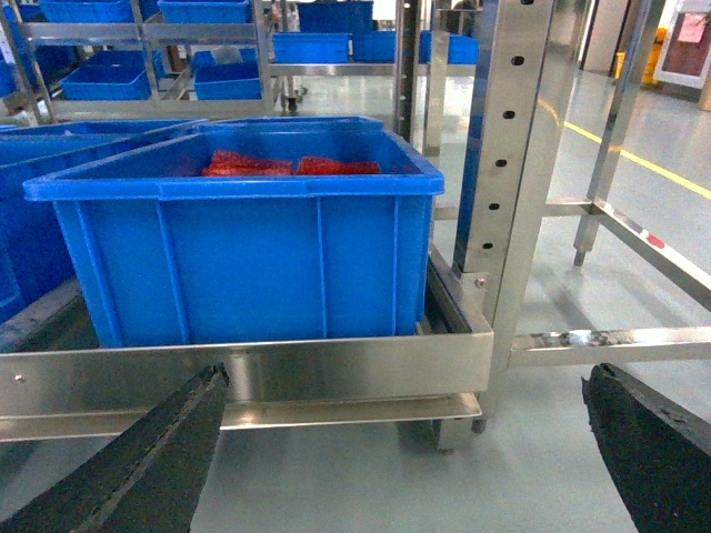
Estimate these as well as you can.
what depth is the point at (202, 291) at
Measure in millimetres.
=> 408 mm
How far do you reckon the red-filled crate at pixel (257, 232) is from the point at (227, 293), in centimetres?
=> 6.9 cm
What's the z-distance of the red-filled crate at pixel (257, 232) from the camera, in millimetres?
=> 384 mm
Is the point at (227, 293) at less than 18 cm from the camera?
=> No
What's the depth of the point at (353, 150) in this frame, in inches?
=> 32.2 in
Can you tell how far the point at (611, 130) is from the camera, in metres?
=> 1.106 m
